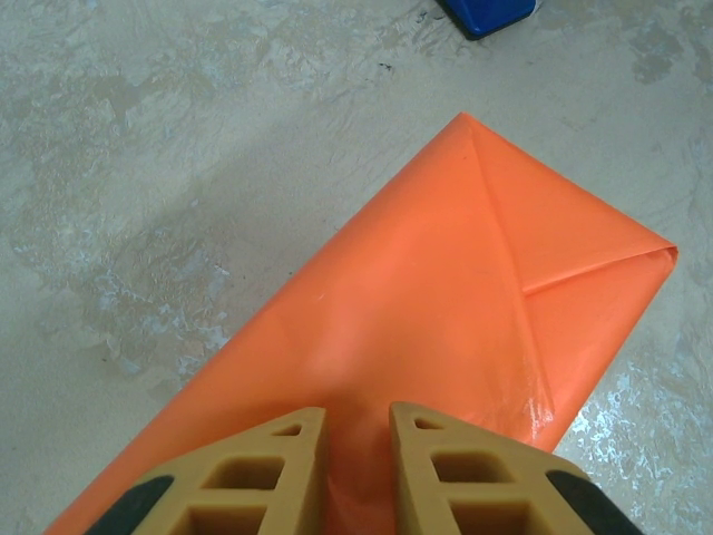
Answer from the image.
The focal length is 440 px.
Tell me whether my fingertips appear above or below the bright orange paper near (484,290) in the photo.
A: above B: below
B
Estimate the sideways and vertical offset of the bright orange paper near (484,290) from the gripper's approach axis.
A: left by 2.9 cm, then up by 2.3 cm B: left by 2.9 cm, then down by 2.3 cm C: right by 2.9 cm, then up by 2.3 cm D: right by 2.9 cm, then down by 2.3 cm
C
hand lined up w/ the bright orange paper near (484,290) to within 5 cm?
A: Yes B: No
A
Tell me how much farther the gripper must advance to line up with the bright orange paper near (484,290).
1.8 cm.
